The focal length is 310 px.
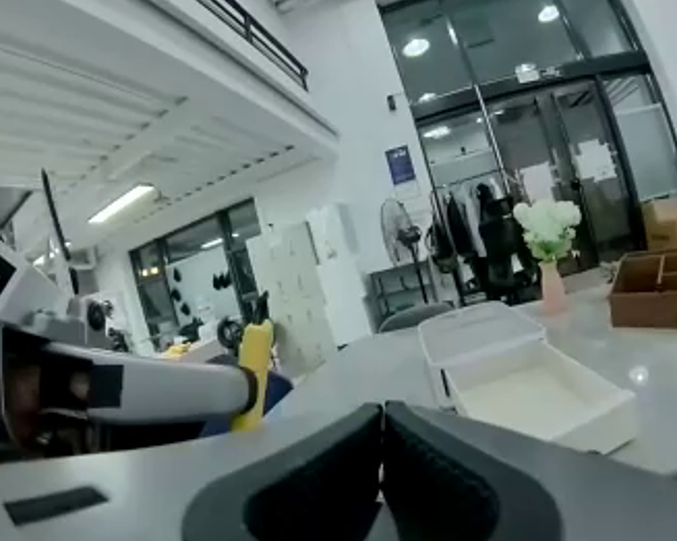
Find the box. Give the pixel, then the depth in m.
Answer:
(535, 390), 0.399 m

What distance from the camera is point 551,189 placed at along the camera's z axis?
10.716 feet

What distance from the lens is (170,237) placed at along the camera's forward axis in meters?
5.13

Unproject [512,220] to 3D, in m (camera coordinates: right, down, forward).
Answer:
(1.540, -0.438, 2.485)

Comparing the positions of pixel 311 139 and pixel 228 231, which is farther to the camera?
pixel 228 231

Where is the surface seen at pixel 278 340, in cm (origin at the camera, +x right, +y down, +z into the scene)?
(-79.2, 91.8, 408.2)

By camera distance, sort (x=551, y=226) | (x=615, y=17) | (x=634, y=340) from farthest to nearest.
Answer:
(x=615, y=17), (x=551, y=226), (x=634, y=340)

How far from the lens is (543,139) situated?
10.635 feet

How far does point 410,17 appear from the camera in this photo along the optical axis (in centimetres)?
361.1

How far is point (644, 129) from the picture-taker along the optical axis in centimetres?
263.1

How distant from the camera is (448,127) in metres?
3.66

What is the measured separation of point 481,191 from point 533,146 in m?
1.09

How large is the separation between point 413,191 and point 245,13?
9.017 feet

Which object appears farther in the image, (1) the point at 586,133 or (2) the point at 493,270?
(1) the point at 586,133

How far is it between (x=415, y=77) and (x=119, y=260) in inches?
228.20

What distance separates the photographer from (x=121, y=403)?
12.6cm

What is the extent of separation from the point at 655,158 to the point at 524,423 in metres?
4.68

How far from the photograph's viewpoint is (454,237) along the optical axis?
3459 millimetres
